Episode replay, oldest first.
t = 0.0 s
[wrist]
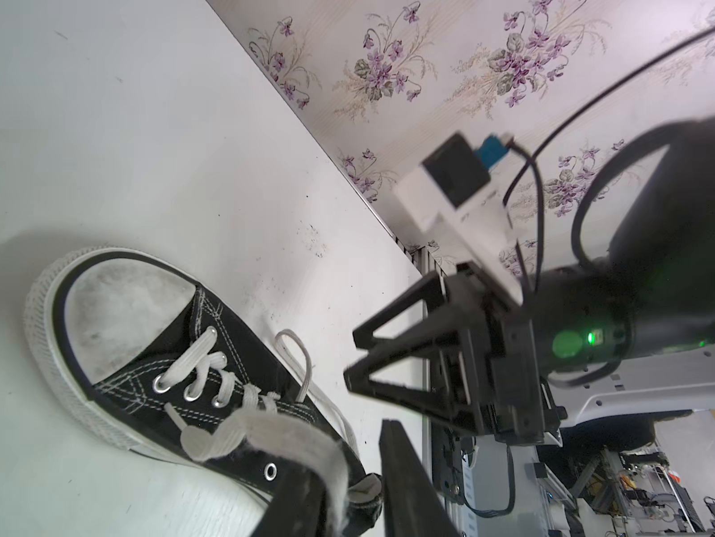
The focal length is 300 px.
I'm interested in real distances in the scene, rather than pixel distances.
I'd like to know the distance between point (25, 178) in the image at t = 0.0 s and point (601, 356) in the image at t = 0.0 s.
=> 337 mm
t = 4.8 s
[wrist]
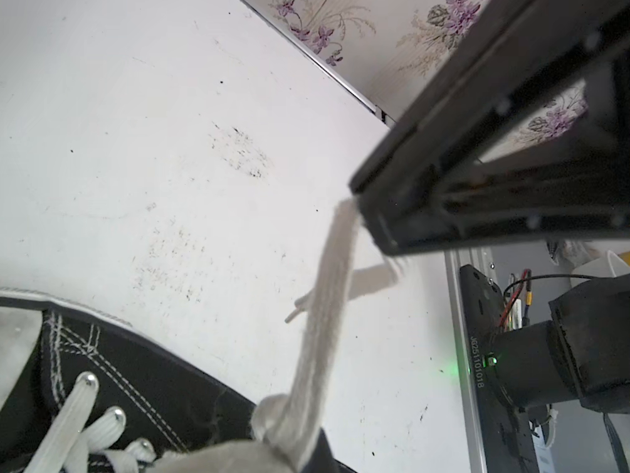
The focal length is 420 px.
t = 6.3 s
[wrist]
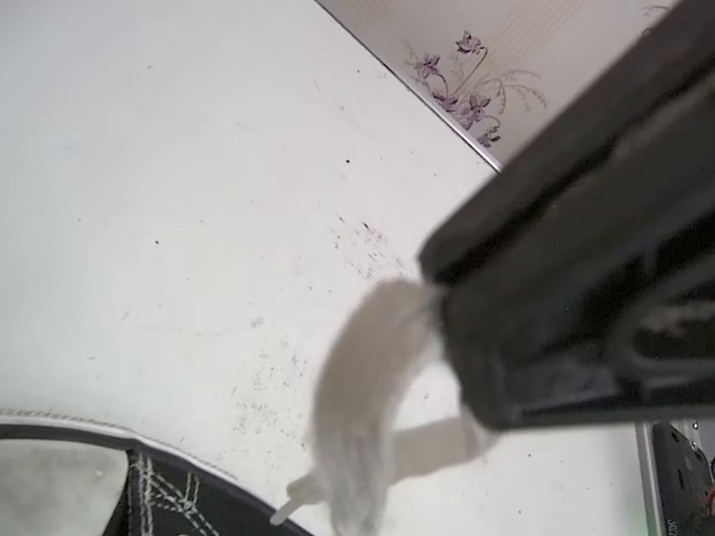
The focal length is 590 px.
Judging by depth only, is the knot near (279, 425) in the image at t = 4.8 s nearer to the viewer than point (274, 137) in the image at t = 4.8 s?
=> yes
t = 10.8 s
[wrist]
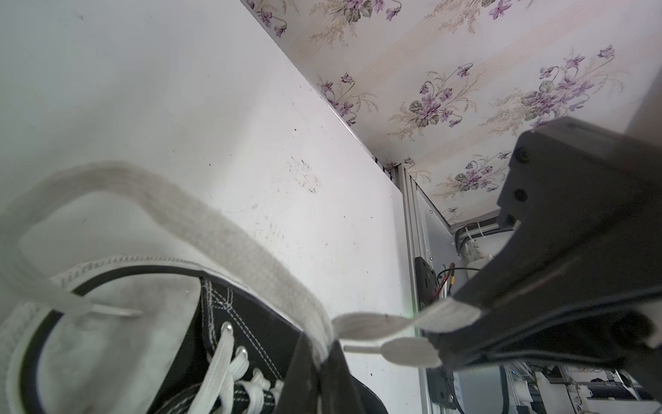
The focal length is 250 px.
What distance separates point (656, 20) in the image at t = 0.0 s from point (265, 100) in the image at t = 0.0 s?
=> 522 mm
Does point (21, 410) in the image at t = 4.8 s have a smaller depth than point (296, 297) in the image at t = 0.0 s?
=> yes
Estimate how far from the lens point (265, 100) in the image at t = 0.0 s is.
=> 377 mm
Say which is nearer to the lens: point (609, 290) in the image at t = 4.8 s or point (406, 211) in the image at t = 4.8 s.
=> point (406, 211) in the image at t = 4.8 s
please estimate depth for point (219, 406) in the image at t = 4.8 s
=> 192 mm
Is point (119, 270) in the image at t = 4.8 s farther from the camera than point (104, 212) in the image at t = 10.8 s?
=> yes
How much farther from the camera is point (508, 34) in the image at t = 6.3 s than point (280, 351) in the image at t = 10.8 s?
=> 334 mm
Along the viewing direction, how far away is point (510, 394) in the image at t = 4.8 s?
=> 395 mm
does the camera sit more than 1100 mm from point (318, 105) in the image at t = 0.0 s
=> no
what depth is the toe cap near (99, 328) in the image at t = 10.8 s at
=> 95 mm
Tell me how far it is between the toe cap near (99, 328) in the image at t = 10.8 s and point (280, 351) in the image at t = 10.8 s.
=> 97 mm
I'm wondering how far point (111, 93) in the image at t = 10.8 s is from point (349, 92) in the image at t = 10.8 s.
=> 405 mm
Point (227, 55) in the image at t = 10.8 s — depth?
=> 258 mm
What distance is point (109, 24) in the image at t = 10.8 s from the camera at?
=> 171 mm
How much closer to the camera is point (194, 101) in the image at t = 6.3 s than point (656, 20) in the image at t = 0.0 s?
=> 97 mm
